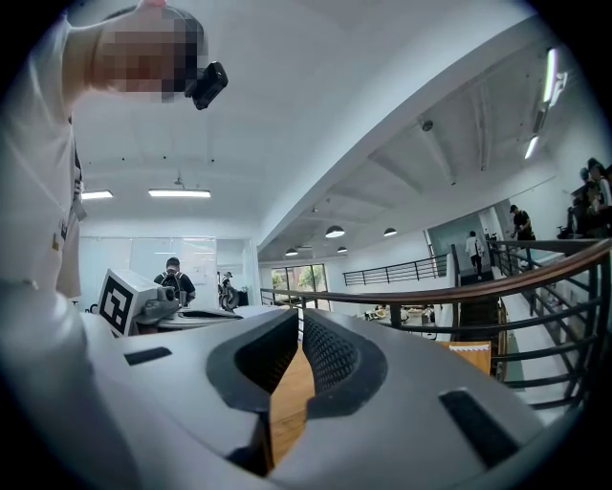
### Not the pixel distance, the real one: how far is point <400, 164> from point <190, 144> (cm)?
531.1

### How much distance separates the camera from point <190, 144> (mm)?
2114

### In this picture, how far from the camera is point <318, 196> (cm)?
182.7

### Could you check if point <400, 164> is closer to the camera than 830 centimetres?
yes

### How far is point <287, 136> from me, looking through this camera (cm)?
234.7

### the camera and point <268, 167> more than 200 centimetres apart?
yes

